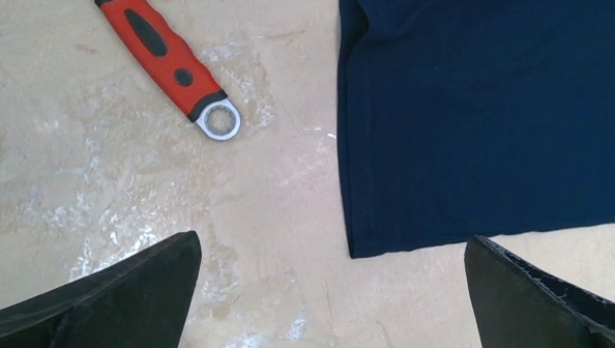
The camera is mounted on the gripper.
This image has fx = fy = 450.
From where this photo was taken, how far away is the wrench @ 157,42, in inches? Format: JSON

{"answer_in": 13.2}

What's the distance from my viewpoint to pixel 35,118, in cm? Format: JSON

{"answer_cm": 33.7}

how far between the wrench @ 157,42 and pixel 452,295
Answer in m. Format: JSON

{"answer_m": 0.321}

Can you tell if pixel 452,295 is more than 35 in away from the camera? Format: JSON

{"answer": false}

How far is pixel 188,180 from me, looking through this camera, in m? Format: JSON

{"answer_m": 0.355}

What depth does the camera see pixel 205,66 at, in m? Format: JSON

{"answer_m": 0.355}

